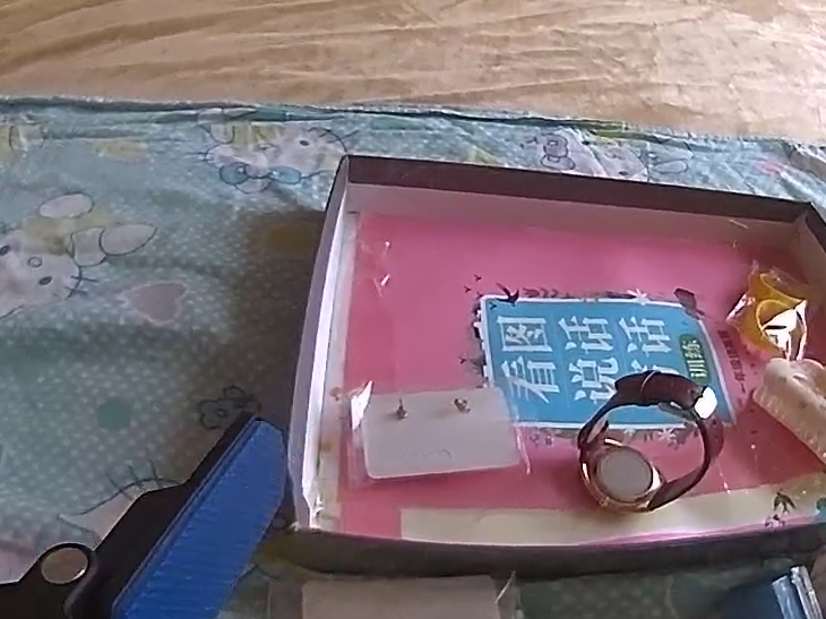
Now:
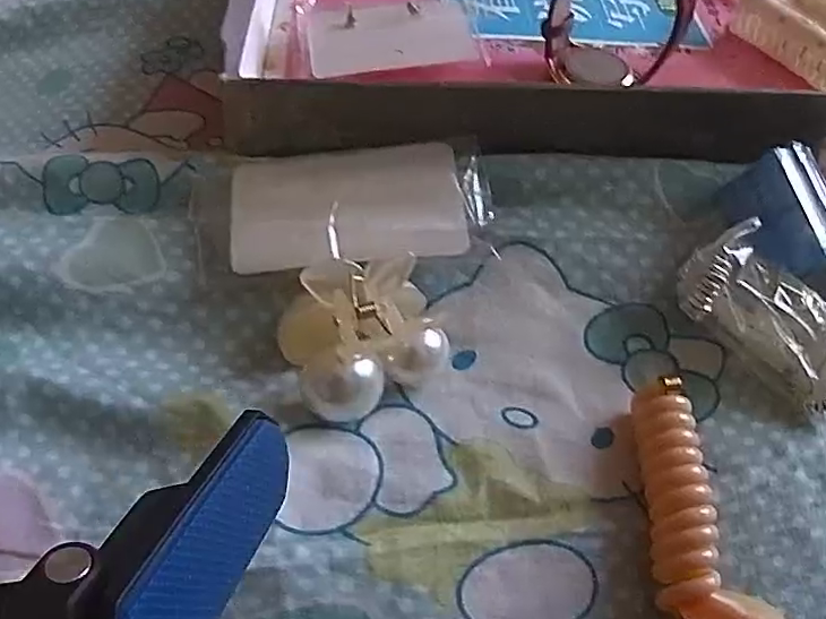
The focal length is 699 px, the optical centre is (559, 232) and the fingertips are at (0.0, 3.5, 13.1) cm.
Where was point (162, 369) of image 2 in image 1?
out of view
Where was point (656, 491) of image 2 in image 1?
out of view
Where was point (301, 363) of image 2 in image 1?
out of view
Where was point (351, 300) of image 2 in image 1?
out of view
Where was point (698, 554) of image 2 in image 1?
out of view
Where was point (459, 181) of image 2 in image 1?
out of view
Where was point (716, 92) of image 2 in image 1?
[726, 529]
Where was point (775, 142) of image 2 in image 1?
[775, 558]
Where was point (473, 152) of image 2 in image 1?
[511, 582]
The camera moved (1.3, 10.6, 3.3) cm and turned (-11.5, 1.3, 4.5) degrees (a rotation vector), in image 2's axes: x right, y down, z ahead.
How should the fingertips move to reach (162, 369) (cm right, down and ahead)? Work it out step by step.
In image 1: out of view, so can't triangulate
Depth by eye ≈ 16.7 cm
Right of the camera ≈ -10.9 cm
Down from the camera ≈ 3.8 cm
Offset = (right, down, depth) − fingertips = (-10.9, 3.8, 16.7) − (0.0, 3.5, 13.1) = (-10.9, 0.3, 3.6) cm
If I closed now, would that point be between the fingertips? no
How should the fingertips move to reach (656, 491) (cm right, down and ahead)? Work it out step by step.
In image 1: out of view, so can't triangulate
Depth by eye ≈ 17.4 cm
Right of the camera ≈ 2.6 cm
Down from the camera ≈ 6.8 cm
Offset = (right, down, depth) − fingertips = (2.6, 6.8, 17.4) − (0.0, 3.5, 13.1) = (2.6, 3.3, 4.3) cm
If I closed now, would that point be between the fingertips? no
